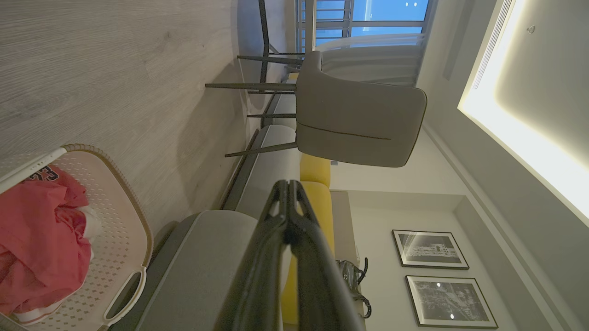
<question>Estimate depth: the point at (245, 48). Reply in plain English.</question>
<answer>The z-distance from the camera to the point at (245, 48) is 1.49 m.</answer>
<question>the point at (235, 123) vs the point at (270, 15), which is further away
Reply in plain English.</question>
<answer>When the point at (235, 123) and the point at (270, 15) are compared by camera distance, the farther is the point at (270, 15).</answer>
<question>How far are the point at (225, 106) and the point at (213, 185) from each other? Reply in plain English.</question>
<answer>In the real scene, the point at (225, 106) and the point at (213, 185) are separated by 0.43 m, point to point.</answer>
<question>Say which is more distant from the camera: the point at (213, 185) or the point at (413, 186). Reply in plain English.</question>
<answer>Of the point at (213, 185) and the point at (413, 186), the one with the larger depth is the point at (413, 186).</answer>
